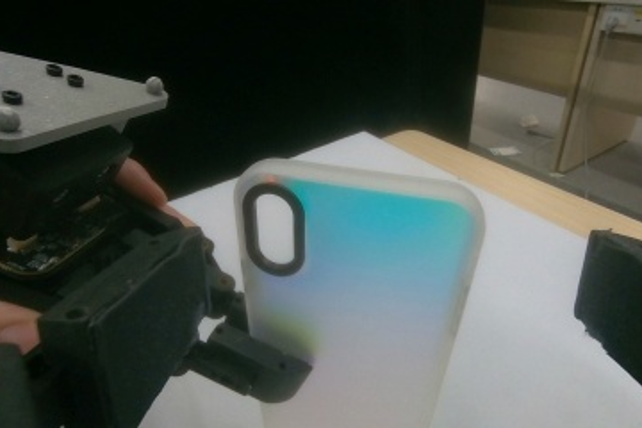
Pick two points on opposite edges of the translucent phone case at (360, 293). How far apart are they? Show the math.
Physical span ≈ 7.4 cm
Opposite edges: (246, 293), (466, 293)
Span in the image = 466 − 246 = 220 px
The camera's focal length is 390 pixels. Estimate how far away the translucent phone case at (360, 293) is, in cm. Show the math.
Depth = focal length × physical span / span in the image = 390 × 7.4 / 220 = 13.1 cm
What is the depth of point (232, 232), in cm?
41.0
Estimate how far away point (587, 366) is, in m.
0.261
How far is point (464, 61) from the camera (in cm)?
134.5
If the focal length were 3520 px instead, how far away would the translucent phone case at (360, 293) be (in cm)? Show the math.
Depth = focal length × physical span / span in the image = 3520 × 7.4 / 220 = 118.4 cm
